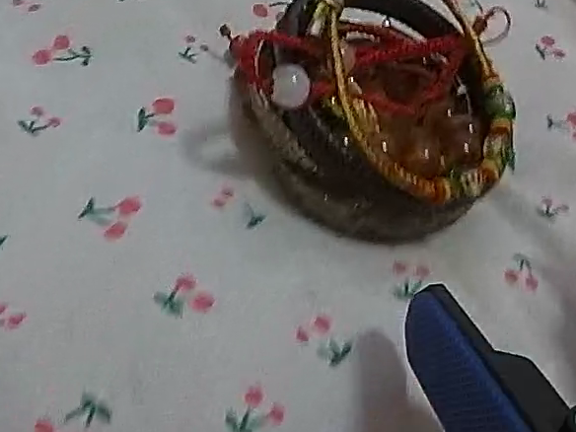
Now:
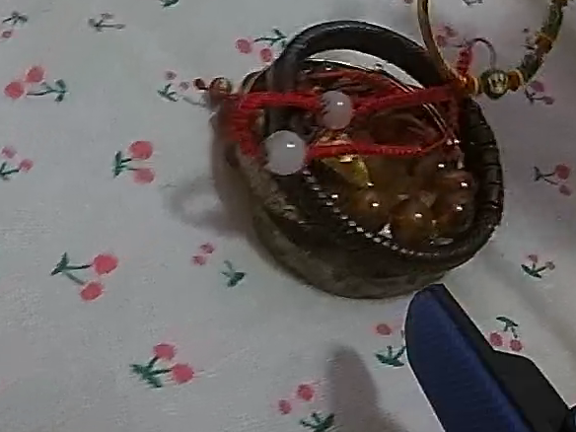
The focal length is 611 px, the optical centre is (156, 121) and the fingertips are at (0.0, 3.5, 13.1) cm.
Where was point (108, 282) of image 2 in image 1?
[131, 223]
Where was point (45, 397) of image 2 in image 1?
[71, 327]
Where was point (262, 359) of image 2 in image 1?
[280, 292]
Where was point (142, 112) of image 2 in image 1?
[163, 72]
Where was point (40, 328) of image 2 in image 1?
[66, 266]
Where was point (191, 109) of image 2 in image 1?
[210, 69]
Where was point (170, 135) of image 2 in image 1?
[190, 92]
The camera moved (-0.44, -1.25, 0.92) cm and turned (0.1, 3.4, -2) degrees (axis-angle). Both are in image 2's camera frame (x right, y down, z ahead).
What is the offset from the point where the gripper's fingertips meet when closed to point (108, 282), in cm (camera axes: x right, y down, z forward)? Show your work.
Match in image 1: (131, 223)
Lens distortion: small
With the camera's turn undone = (131, 223) rotated by (-0.1, -3.4, 2) degrees = (91, 223)
Shift in y = 223 − 282 = -59 px
Pixels from centre = 223 − 121 = 102 px
Depth = (focal length × move down − pixels from centre × move ahead) ÷ shift = (611 × (-1.25) − 102 × 0.92) ÷ (-59) = (-763.75 − 93.84) ÷ (-59) = -857.59 ÷ (-59) = 14.5 cm
Right of the camera = (x − centre x) × depth ÷ focal length = (108 − 156) × 14.5 ÷ 611 = -1.1 cm
Down from the camera = (y − centre y) × depth ÷ focal length = (282 − 121) × 14.5 ÷ 611 = 3.8 cm
Offset = (right, down, depth) − fingertips = (-1.1, 3.8, 14.5) − (0.0, 3.5, 13.1) = (-1.1, 0.3, 1.4) cm
Between the fingers? maybe
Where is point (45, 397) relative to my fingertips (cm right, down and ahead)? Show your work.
Match in image 1: (71, 327)
Lens distortion: too large to triangulate
Depth by eye ≈ 11.2 cm
Right of the camera ≈ -2.2 cm
Down from the camera ≈ 5.6 cm
Offset = (right, down, depth) − fingertips = (-2.2, 5.6, 11.2) − (0.0, 3.5, 13.1) = (-2.2, 2.1, -1.9) cm
Between the fingers? maybe
